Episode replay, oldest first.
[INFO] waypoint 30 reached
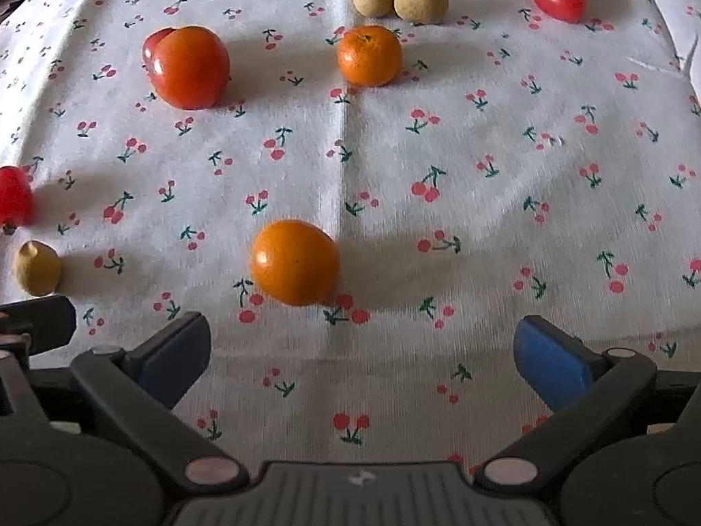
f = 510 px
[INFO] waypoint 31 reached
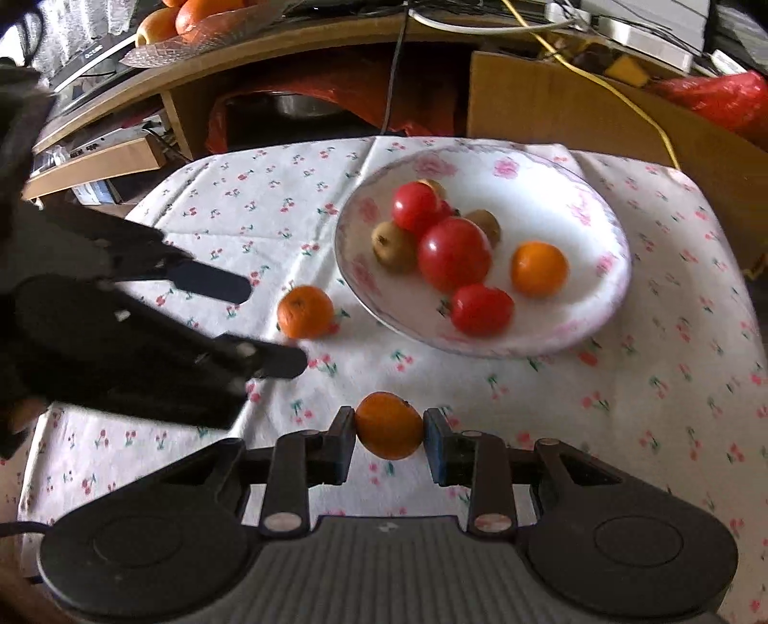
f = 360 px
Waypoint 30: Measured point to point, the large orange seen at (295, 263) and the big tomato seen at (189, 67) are 11.7 centimetres apart.
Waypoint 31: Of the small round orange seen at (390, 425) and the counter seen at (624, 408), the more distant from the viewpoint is the counter.
